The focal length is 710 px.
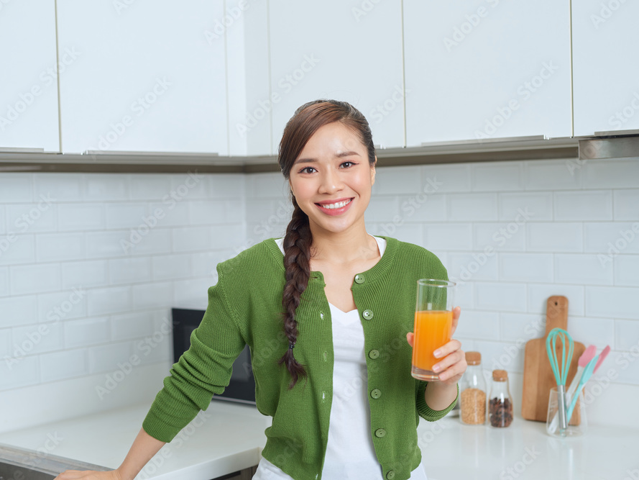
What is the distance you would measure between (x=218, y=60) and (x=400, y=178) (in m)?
0.70

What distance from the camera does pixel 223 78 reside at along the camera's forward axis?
7.26 ft

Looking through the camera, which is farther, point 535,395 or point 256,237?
point 256,237

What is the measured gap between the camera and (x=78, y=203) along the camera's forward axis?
2.23m

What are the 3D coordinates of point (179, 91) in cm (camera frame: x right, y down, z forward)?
(-41, -43, 208)

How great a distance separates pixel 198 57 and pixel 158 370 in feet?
3.55

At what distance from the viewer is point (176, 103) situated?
81.5 inches

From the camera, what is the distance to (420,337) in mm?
1252

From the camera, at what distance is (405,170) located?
237cm

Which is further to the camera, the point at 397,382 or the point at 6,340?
the point at 6,340

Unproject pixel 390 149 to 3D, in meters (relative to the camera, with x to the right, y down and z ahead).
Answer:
(0.20, -0.25, 1.95)

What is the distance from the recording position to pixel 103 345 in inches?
91.0

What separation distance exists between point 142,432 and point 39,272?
926 millimetres

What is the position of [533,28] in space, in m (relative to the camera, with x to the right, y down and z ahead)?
(0.51, -0.51, 1.71)

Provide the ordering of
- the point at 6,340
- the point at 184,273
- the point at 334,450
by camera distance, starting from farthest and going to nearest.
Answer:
1. the point at 184,273
2. the point at 6,340
3. the point at 334,450

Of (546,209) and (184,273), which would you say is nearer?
(546,209)

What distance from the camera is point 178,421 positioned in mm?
1396

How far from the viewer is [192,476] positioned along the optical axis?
1.76 m

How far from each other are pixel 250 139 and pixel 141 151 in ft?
1.37

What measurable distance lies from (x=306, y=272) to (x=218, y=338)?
0.22 m

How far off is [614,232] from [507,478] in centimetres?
77

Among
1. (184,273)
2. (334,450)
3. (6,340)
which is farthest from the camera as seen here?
(184,273)

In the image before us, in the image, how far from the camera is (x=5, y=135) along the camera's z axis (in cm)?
167
